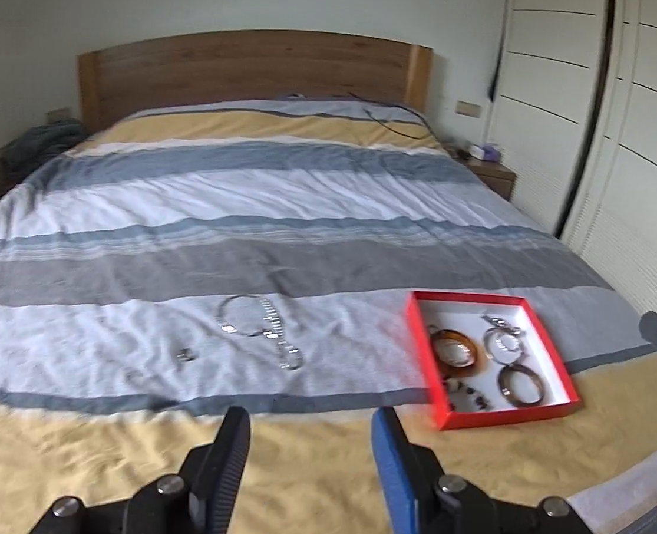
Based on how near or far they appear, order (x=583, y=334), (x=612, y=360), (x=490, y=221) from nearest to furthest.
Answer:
(x=612, y=360), (x=583, y=334), (x=490, y=221)

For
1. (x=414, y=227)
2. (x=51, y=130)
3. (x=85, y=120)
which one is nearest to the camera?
(x=414, y=227)

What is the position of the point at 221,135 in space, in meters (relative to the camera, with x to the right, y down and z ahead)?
(-0.406, -0.527, 1.314)

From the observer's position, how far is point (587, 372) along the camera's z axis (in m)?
0.436

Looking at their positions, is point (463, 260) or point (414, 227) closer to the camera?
point (463, 260)

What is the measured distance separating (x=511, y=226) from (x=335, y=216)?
0.468 m

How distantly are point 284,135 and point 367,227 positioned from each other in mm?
810

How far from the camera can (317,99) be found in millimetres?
1620

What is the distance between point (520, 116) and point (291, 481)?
2111mm

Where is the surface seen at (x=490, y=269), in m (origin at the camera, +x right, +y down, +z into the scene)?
(0.309, -0.004, 0.645)

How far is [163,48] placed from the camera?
1441 millimetres

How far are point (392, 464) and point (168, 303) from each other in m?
0.469

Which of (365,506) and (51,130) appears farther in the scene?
(51,130)

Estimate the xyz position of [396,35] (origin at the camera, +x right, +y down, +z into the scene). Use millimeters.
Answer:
(377, -1272, 1656)

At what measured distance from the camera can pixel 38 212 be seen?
2.464ft

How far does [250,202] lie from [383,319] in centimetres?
44.3

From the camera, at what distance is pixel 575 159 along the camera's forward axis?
1.366m

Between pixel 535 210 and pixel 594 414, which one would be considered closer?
pixel 594 414

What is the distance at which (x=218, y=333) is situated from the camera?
0.446 metres

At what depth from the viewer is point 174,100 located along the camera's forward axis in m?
1.594

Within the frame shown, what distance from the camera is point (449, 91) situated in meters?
1.885

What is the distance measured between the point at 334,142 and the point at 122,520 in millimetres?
1416

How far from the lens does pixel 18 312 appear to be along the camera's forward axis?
426 mm
